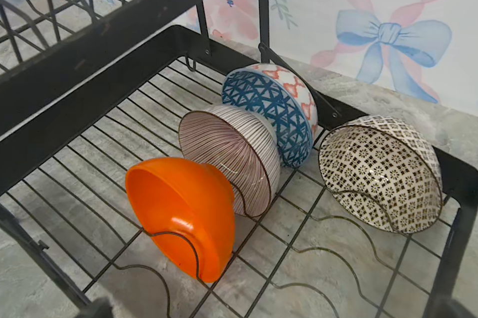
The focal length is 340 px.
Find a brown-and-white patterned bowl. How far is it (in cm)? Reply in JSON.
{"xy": [377, 159], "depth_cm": 29.8}
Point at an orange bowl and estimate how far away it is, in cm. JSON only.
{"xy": [178, 191], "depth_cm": 24.5}
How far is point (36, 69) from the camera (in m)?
0.127
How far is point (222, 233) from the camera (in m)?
0.257
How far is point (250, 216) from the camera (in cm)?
33.8
